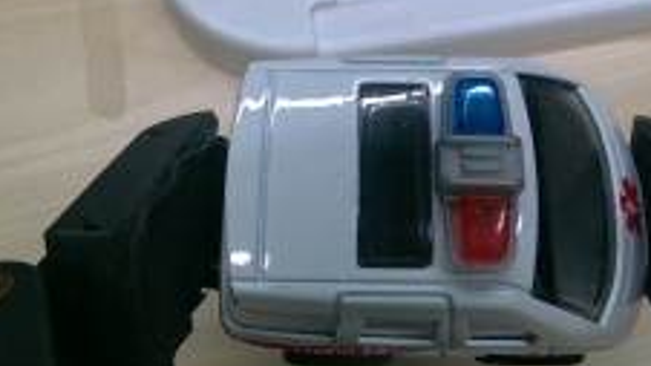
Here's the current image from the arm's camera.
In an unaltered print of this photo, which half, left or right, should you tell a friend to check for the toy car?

right

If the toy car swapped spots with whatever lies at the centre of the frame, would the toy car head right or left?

left

